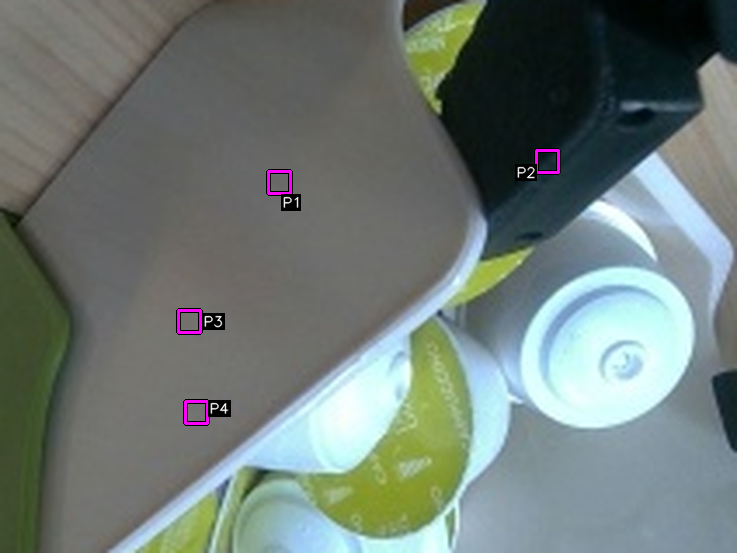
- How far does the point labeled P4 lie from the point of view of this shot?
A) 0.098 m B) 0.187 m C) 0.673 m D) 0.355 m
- A) 0.098 m
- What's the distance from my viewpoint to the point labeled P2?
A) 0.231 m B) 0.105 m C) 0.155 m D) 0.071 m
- D) 0.071 m
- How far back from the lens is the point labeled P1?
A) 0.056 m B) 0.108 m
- B) 0.108 m
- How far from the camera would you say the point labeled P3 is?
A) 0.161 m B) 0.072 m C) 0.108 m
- C) 0.108 m
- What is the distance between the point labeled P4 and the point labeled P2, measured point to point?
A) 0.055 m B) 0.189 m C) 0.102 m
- A) 0.055 m
